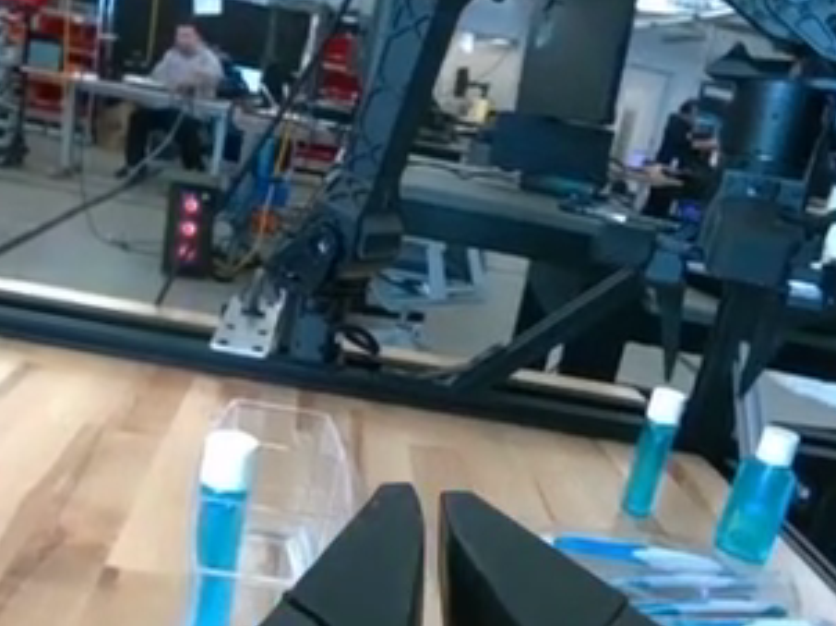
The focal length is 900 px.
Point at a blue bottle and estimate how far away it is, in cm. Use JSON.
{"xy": [762, 494], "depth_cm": 58.0}
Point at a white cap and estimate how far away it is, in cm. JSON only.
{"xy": [225, 466], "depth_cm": 38.8}
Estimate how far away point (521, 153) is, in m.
1.306
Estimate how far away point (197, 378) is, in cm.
72.6
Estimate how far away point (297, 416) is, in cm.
67.9
